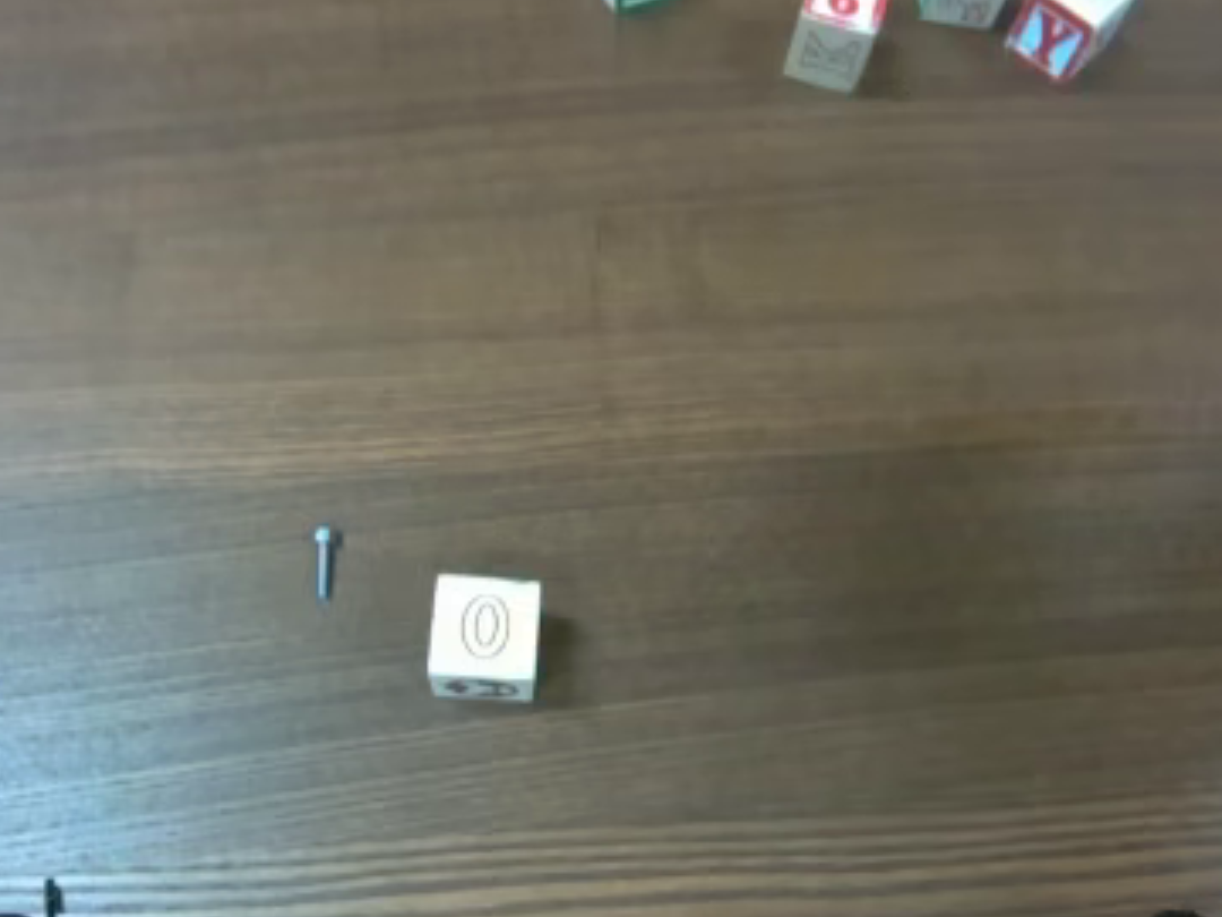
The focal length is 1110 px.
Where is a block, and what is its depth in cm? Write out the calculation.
Position in the image: (483, 633)
Endpoints: (481, 696), (488, 577)
Apparent size = sqrt((488 - 481)^2 + (696 - 577)^2) = 119 px
Real size ≈ 3.4 cm
Depth = focal length * real size / apparent size = 1110 * 3.4 / 119 = 31.7 cm
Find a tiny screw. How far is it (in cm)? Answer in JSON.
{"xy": [324, 531], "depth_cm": 34.9}
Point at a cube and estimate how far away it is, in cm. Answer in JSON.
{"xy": [846, 52], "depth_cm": 41.9}
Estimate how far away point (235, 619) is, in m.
0.342
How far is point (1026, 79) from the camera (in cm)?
44.5
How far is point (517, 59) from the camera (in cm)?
42.9
